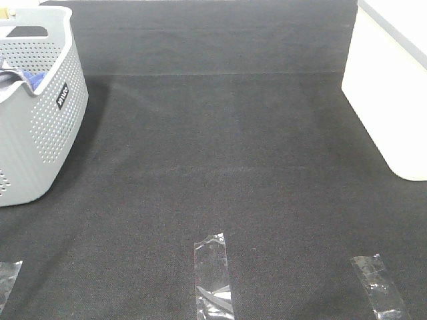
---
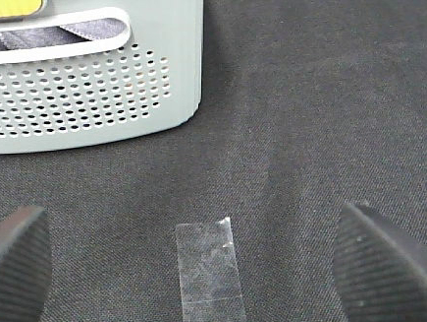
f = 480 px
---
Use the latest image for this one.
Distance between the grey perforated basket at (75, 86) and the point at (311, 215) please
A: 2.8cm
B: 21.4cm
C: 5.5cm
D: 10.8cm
B
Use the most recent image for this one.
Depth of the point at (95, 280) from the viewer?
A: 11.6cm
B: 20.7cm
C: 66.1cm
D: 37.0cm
D
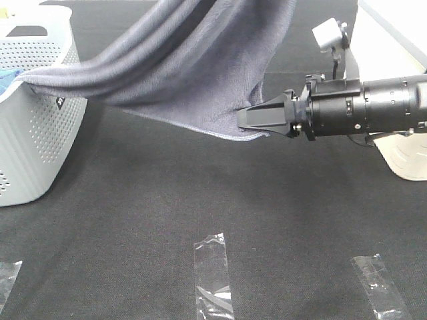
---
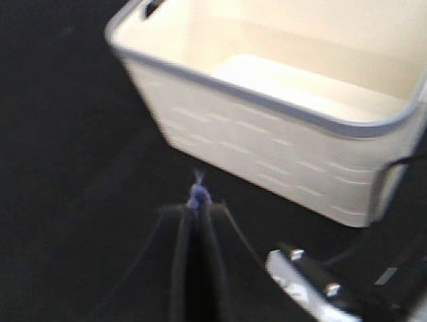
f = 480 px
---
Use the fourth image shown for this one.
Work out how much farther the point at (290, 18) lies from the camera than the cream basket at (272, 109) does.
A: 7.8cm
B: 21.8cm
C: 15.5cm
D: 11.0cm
B
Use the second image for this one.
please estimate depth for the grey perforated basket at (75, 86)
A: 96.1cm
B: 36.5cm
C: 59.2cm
B
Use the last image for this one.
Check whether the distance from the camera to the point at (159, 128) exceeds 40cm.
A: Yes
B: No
A
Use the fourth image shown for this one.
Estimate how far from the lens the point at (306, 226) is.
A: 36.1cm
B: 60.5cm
B
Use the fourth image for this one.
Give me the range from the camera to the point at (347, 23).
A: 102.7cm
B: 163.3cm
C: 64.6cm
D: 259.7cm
C
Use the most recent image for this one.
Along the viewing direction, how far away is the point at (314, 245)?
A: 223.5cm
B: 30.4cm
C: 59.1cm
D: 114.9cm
C
